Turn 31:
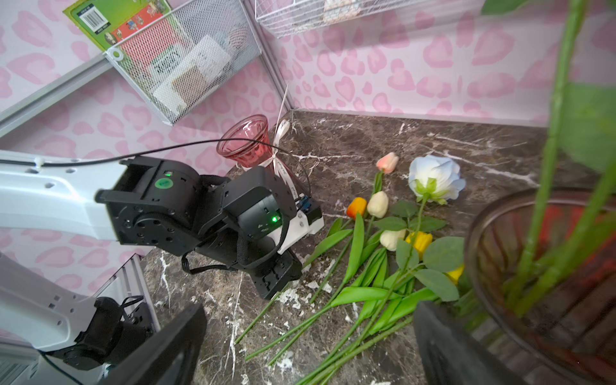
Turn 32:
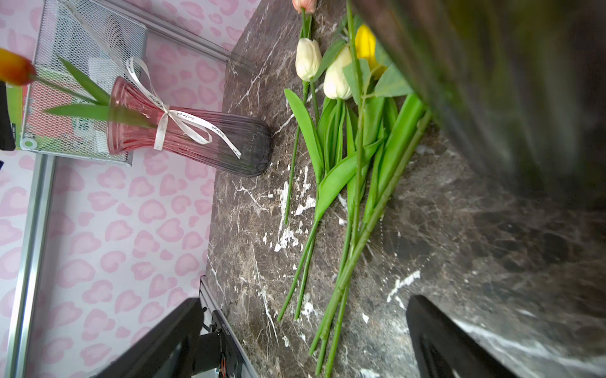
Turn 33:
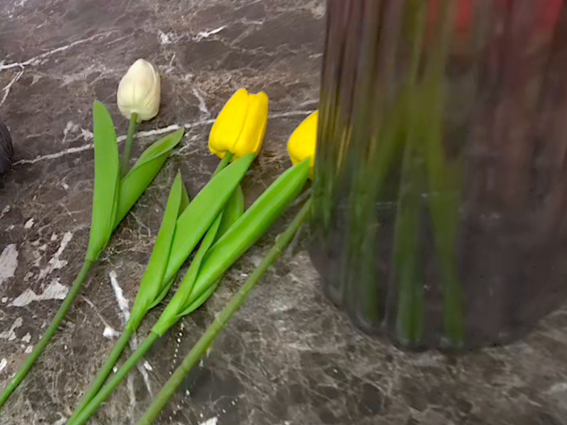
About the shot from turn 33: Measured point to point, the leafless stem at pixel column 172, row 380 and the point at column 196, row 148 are 172 millimeters apart.
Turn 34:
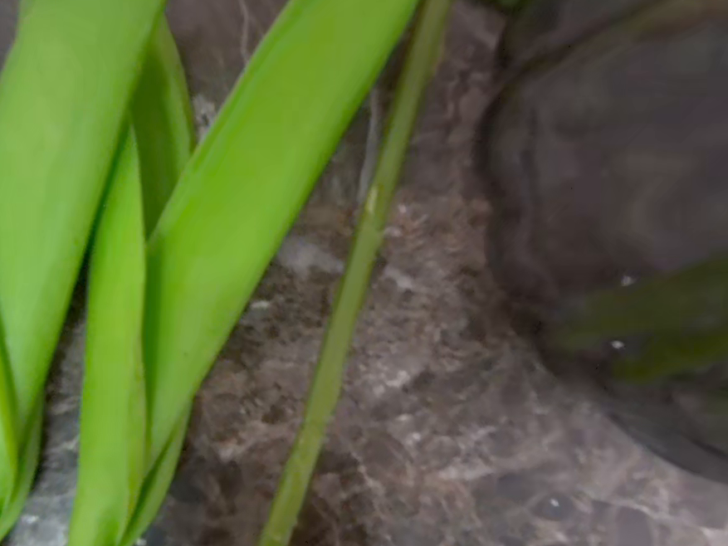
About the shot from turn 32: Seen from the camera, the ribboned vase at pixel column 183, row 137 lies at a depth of 309 millimeters.
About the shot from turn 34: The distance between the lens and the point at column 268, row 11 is 107 millimeters.
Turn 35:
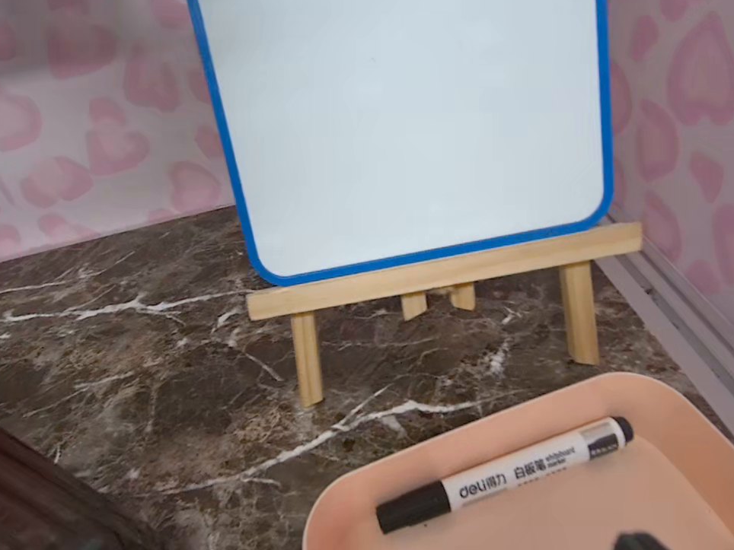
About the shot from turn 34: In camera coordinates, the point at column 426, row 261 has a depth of 113 millimeters.
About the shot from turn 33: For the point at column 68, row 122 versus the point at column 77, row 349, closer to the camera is the point at column 77, row 349.
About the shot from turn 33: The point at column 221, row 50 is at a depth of 402 millimeters.
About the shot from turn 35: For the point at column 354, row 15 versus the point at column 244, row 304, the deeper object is the point at column 244, row 304.
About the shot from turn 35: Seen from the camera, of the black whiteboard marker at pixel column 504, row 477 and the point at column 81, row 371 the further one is the point at column 81, row 371.
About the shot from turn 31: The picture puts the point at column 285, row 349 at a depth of 338 millimeters.
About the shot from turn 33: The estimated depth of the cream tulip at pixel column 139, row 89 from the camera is 343 millimeters.
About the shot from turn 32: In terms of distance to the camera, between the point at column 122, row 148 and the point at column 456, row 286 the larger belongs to the point at column 122, row 148.
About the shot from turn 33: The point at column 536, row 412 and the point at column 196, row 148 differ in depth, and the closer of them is the point at column 536, row 412.
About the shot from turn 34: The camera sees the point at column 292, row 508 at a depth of 105 millimeters.
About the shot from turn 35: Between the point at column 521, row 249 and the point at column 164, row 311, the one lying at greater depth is the point at column 164, row 311.
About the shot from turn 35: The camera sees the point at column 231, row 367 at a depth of 379 millimeters.
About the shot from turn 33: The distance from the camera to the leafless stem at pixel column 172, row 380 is 217 millimeters.
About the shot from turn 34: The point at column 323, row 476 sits 107 millimeters from the camera.
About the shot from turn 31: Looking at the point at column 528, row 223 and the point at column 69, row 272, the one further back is the point at column 69, row 272.
